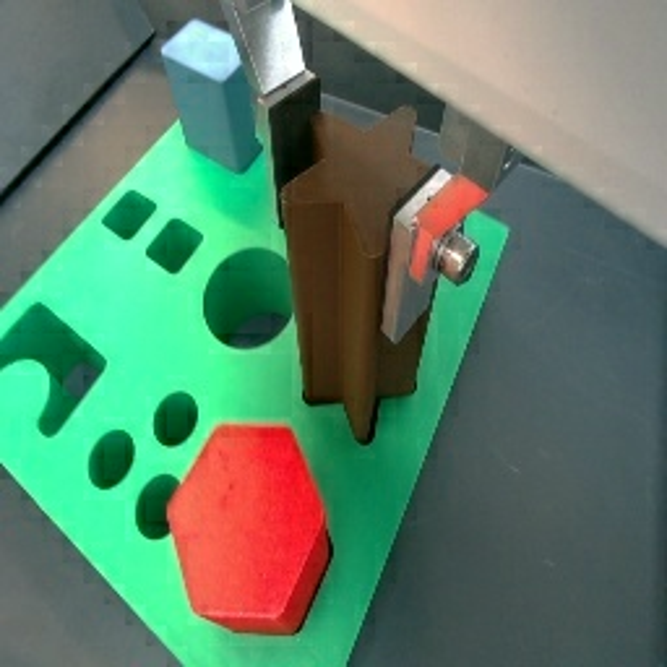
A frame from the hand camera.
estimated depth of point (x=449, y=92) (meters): 0.077
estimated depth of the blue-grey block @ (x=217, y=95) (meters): 0.235
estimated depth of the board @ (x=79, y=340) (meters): 0.230
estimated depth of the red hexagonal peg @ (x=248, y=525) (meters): 0.128
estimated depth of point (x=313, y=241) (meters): 0.132
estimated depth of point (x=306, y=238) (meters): 0.131
